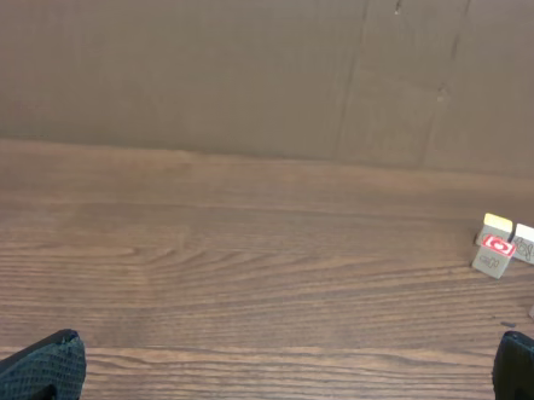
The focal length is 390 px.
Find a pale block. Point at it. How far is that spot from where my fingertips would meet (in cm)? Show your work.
Where the fingertips would meet: at (280, 352), depth: about 9.5 cm
Pale block: at (528, 241), depth: about 43.2 cm
Forward = object depth - fingertip depth = 43.2 - 9.5 = 33.7 cm
Right of the fingertips: about 27.2 cm
Down from the fingertips: about -0.4 cm
Straight-line distance = sqrt(forward^2 + right^2 + down^2) = sqrt(33.7^2 + 27.2^2 + (-0.4)^2) = 43.3 cm
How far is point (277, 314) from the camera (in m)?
0.33
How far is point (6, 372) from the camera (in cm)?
6.9
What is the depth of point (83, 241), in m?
0.39
